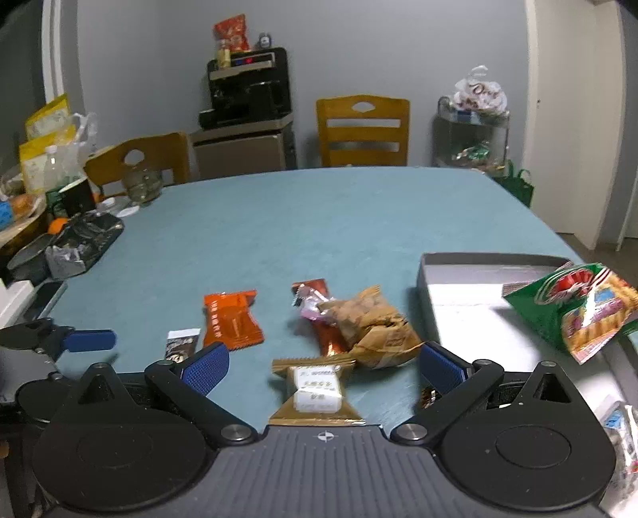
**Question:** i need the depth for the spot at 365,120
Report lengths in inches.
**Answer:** 50.9

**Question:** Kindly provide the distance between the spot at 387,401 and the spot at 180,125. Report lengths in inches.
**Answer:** 66.0

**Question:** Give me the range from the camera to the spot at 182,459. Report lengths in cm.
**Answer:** 4.3

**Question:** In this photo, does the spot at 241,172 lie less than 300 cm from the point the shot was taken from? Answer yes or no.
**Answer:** yes

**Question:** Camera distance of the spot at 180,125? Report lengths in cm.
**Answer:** 135.5

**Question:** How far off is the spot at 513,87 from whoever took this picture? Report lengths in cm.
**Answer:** 112.8

